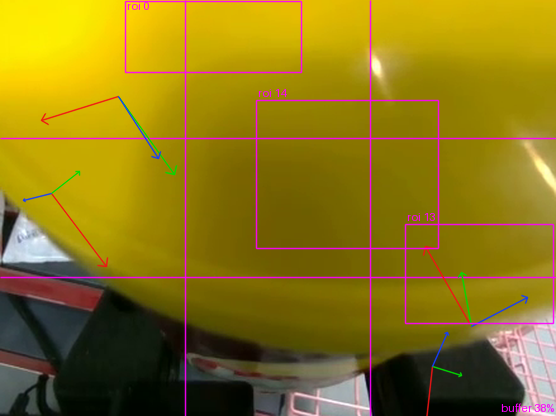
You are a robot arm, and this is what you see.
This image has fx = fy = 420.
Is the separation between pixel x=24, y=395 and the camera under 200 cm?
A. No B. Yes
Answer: B
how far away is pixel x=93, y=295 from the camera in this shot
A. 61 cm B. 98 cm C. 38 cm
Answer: A
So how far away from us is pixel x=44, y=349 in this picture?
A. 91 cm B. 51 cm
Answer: A
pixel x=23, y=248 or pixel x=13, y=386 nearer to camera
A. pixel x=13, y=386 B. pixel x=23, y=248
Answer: B
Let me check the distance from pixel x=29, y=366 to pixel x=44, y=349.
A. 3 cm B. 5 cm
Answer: B
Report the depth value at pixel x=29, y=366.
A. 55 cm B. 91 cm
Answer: B
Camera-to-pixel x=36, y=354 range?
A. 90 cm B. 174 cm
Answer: A
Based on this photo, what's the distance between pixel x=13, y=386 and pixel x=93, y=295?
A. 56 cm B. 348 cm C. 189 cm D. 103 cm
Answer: A
